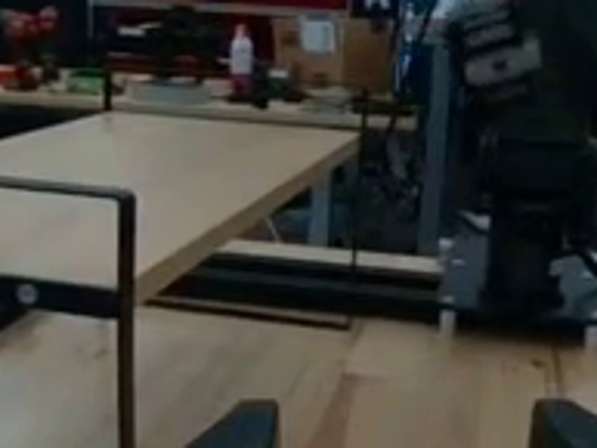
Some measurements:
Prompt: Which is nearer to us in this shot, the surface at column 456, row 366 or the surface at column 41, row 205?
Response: the surface at column 41, row 205

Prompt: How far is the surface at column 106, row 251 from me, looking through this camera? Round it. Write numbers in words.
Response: thirty-eight centimetres

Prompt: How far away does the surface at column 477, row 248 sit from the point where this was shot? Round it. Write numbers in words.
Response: seventy-nine centimetres

